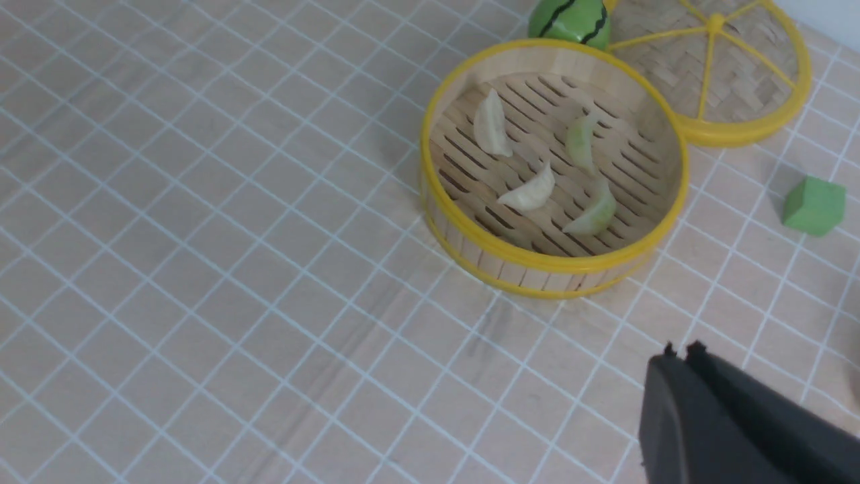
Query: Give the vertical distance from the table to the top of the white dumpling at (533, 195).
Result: Its top is 5.3 cm up.
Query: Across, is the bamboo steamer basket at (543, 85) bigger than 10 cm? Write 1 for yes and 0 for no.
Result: 1
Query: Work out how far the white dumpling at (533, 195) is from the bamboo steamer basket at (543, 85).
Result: I get 13.2 cm.
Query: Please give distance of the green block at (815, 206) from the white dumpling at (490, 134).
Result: Best guess: 28.4 cm.
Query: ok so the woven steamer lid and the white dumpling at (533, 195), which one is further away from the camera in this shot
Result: The woven steamer lid is the more distant one.
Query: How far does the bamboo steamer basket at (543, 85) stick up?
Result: Its top is 6.6 cm up.
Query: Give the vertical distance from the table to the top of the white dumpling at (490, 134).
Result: It reaches 5.8 cm.
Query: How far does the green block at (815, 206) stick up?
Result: I'd say 3.1 cm.
